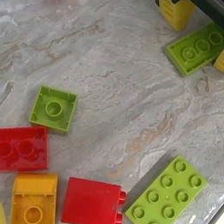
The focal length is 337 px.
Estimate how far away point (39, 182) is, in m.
0.249
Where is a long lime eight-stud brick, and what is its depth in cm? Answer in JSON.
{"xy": [166, 197], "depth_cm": 25.4}
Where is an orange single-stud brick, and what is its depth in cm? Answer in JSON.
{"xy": [33, 214], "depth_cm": 24.2}
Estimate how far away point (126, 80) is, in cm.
30.4
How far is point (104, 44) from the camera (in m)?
0.314
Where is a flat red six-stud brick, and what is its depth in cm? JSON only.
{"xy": [4, 149], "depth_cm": 25.4}
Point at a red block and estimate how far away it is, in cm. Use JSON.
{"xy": [91, 203], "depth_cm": 23.7}
